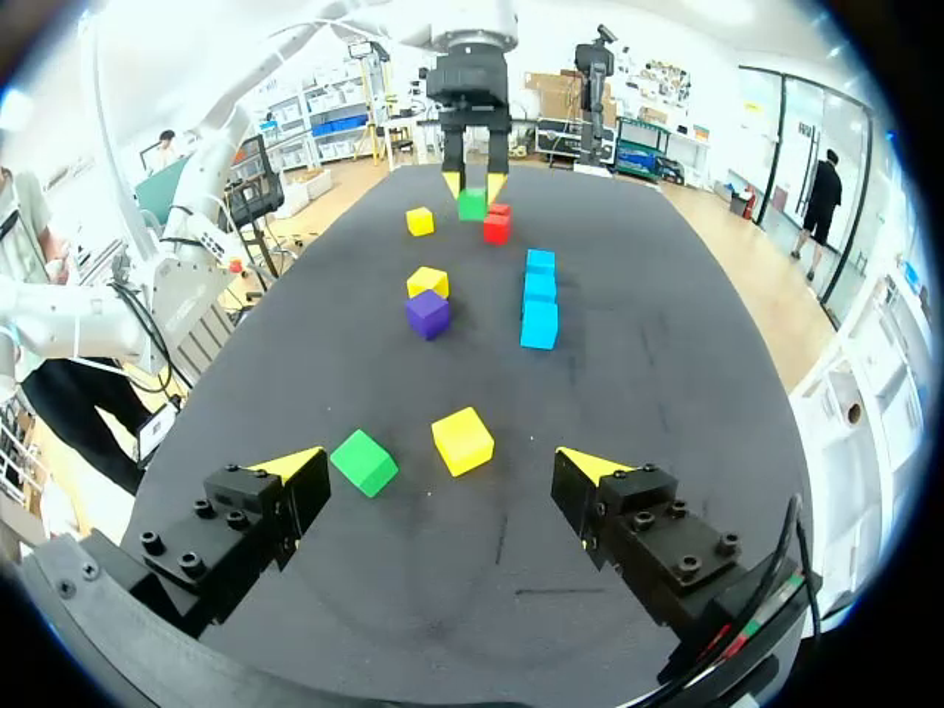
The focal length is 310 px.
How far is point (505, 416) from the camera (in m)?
0.231
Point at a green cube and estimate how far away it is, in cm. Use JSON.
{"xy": [362, 460], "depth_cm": 18.0}
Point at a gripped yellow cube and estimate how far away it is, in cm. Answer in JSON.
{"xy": [418, 217], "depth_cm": 41.5}
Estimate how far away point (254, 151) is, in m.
1.525
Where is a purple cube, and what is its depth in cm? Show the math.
Position in the image: (428, 310)
Edge pixels: (413, 297), (444, 329)
Size in the image = √((444 - 413)² + (329 - 297)²) = 45 px
Actual size ≈ 4.1 cm
Distance = focal length · actual size / size in the image = 310 · 4.1 / 45 = 28.2 cm
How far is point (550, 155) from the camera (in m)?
3.214
